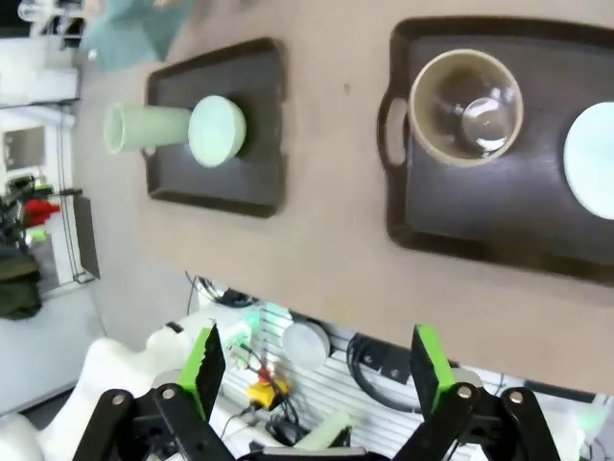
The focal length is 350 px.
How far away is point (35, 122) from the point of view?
2755 millimetres

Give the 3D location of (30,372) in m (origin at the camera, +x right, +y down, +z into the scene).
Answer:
(-3.140, 1.524, 2.824)

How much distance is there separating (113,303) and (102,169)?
1395 millimetres

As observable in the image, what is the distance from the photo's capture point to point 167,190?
0.728 metres

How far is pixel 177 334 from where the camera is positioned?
75.1cm

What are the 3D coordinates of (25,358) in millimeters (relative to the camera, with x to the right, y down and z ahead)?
(-3138, 1348, 2784)

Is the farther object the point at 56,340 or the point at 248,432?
the point at 56,340

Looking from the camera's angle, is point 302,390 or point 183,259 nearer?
point 183,259

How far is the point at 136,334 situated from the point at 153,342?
9.132 ft

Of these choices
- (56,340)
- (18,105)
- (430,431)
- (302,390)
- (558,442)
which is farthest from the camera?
(56,340)

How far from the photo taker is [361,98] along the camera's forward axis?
1.454ft

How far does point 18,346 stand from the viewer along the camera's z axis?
271.3 cm

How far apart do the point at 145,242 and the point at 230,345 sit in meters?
0.346

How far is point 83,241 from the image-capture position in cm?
336.3

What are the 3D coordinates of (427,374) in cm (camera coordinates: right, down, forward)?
(4.2, 4.8, 11.1)

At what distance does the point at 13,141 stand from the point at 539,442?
4.167 metres

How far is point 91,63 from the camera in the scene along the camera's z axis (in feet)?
8.567

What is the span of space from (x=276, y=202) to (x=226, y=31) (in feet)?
1.083

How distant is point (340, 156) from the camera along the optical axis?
18.97 inches

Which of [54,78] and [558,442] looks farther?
[54,78]

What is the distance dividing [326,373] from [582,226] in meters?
0.639

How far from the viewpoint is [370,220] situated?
0.477 meters

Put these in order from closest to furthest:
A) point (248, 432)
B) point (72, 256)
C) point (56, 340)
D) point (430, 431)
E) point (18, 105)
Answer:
point (430, 431)
point (248, 432)
point (18, 105)
point (56, 340)
point (72, 256)
